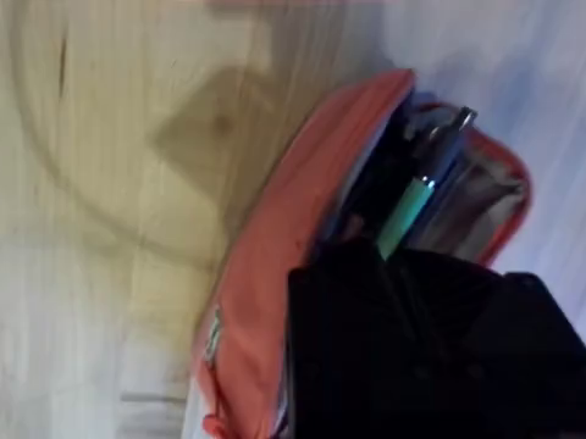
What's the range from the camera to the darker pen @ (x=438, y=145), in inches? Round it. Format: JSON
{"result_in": 8}

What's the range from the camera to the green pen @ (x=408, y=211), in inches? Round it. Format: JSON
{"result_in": 8}

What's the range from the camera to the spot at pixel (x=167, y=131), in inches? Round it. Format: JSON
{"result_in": 9}

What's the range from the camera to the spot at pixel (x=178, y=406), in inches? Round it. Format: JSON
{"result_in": 12}

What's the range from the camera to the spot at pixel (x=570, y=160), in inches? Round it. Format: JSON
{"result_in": 11}

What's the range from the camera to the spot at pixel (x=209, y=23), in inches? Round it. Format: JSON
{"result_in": 9}

